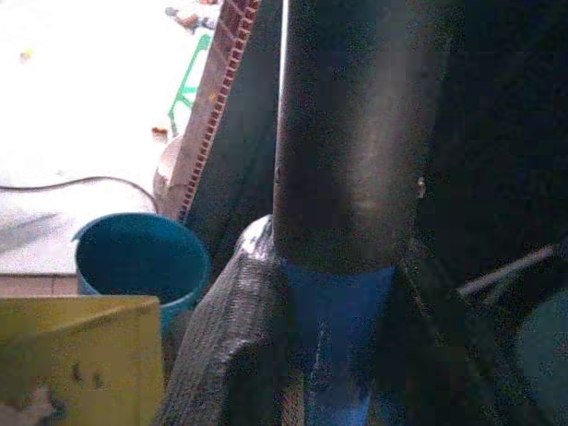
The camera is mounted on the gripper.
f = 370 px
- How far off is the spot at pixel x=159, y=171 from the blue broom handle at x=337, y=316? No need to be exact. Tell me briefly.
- Somewhere around 1247 mm.
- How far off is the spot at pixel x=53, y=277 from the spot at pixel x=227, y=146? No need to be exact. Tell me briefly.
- Somewhere around 534 mm.
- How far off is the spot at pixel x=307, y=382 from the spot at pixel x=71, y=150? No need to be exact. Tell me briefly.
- Somewhere around 1380 mm.
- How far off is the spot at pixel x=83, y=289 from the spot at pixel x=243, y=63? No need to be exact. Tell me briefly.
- Somewhere around 524 mm.
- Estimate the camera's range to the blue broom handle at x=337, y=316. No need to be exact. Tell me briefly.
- 67 mm, roughly.
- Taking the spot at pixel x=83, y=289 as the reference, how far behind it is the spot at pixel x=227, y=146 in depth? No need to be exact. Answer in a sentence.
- It's 125 mm deeper.
